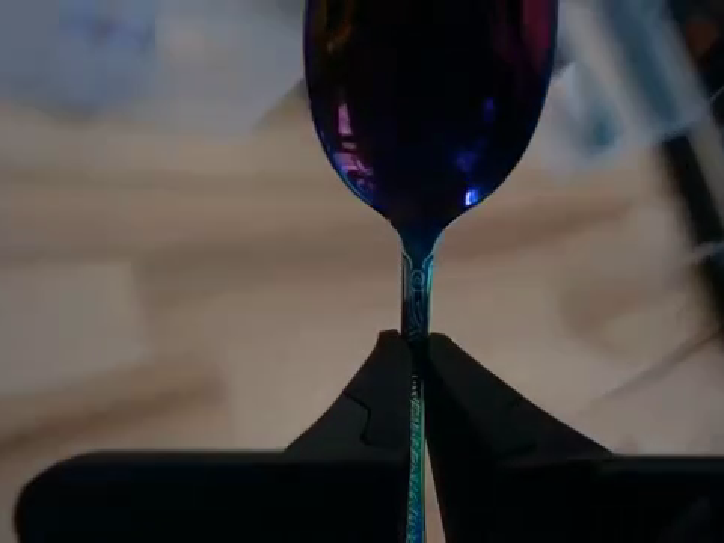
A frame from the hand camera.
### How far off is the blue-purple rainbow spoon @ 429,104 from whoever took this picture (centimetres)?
approx. 8.8 centimetres

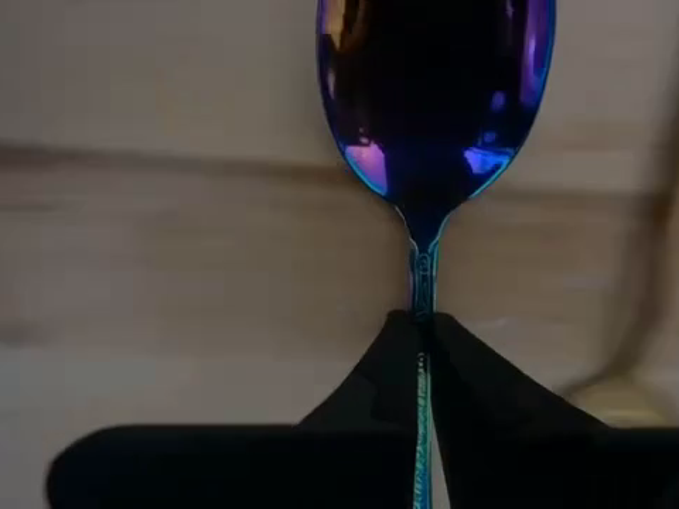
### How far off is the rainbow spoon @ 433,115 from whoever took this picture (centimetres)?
approx. 9.1 centimetres

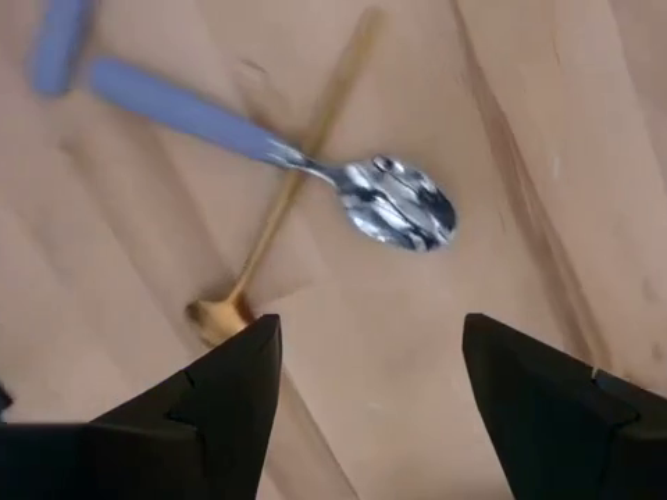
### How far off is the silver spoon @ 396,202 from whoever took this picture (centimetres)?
approx. 19.1 centimetres

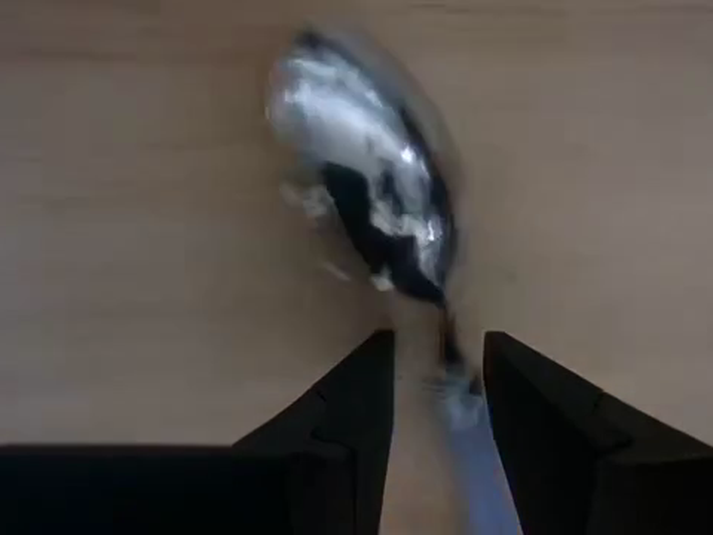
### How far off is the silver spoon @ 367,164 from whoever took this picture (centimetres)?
approx. 8.7 centimetres

